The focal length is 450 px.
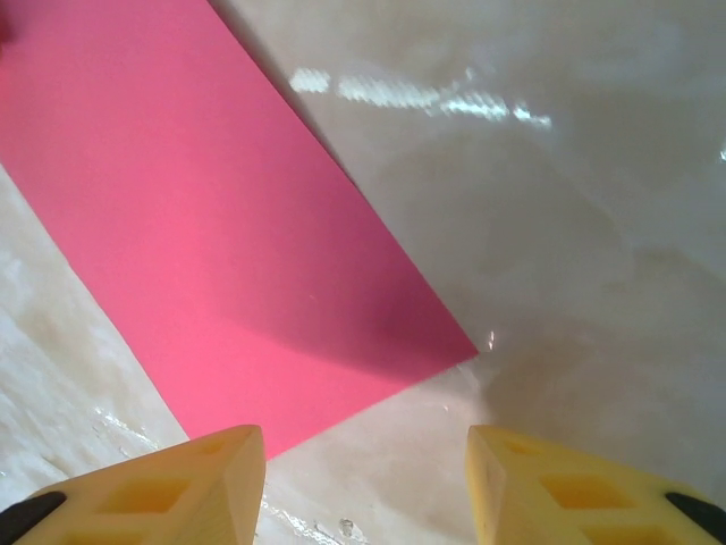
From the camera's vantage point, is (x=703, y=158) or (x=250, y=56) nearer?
(x=703, y=158)

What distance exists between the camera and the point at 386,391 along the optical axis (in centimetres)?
10.3

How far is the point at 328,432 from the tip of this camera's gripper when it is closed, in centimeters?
2.5

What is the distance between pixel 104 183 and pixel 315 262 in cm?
6.8

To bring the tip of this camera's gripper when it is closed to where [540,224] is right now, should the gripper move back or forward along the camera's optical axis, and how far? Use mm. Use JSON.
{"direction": "back", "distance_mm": 18}

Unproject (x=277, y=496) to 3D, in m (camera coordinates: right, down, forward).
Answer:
(-0.027, 0.068, 0.137)

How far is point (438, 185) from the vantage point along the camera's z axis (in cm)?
8.0

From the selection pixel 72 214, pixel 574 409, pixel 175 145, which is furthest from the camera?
pixel 72 214

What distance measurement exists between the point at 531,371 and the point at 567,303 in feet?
0.052

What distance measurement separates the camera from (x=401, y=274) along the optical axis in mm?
90

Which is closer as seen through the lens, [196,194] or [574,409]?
[574,409]

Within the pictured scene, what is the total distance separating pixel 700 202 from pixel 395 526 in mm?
102

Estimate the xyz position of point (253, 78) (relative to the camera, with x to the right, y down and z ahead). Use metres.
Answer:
(-0.022, -0.040, 0.089)

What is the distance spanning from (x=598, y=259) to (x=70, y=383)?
185mm

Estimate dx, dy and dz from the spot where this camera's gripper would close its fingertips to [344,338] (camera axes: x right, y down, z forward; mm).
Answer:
(-5, -21, 10)

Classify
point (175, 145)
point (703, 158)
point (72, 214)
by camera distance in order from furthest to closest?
point (72, 214) → point (175, 145) → point (703, 158)

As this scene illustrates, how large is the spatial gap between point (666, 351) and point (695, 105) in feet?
0.127

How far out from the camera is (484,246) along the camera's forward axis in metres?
0.081

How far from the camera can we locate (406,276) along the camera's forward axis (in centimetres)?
9.0

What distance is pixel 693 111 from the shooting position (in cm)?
6.1

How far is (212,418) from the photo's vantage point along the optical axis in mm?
137

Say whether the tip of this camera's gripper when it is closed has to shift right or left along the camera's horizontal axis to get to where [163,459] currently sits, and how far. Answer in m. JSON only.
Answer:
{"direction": "left", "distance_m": 0.034}

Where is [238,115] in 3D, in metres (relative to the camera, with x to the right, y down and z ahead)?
(-0.026, -0.034, 0.094)

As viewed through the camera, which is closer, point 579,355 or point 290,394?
point 579,355

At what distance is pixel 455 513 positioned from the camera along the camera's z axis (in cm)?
10.7

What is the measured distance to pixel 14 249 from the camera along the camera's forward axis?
15.3 cm
